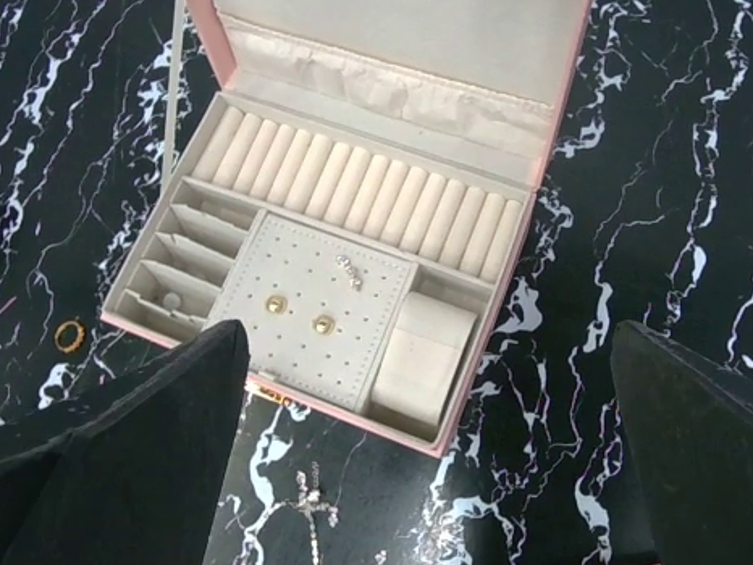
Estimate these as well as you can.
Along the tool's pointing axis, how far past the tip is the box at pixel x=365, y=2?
Approx. 24.5 centimeters
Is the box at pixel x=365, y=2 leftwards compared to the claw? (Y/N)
Y
